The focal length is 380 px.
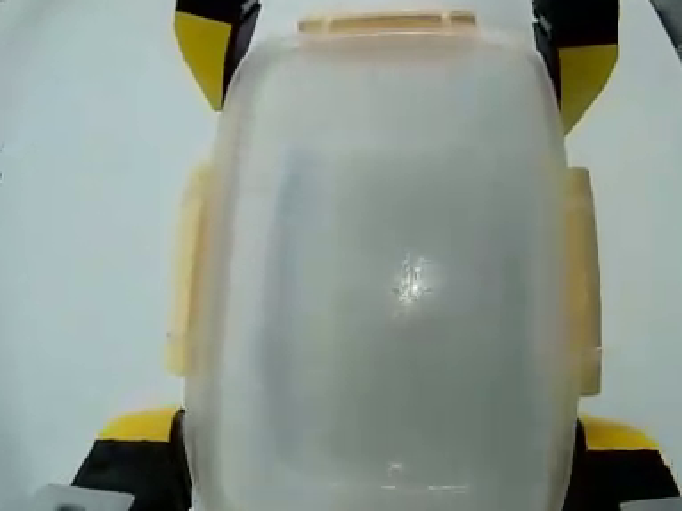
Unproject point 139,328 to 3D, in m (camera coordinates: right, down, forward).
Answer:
(-0.113, 0.041, 0.186)

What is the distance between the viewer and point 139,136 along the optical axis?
215 millimetres

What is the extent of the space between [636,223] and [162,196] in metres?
0.26

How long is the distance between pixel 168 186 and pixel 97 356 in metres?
0.11

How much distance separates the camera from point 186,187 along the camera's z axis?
0.20m

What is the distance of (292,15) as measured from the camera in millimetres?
212

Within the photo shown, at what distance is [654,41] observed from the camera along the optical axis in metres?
0.16

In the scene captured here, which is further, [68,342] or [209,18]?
[68,342]

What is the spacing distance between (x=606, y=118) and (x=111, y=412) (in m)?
0.33

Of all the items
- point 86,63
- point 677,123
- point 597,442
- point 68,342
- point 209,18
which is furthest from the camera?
point 86,63

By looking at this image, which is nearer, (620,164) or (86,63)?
(620,164)

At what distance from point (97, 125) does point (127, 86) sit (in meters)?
0.04

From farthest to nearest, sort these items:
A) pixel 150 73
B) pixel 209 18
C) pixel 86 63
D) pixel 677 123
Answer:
pixel 86 63, pixel 150 73, pixel 677 123, pixel 209 18

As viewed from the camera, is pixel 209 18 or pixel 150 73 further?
pixel 150 73

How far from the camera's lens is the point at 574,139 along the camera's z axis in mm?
160

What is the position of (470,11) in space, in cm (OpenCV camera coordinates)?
(7.7, -15.2, 18.8)

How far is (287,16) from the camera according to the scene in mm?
212

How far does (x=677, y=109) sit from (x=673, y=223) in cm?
8.2

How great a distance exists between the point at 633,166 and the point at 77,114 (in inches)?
15.43

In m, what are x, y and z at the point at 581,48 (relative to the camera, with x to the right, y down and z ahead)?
(0.068, -0.060, 0.080)

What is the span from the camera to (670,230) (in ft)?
0.46

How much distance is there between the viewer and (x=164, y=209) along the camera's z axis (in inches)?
7.77

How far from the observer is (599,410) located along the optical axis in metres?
0.13
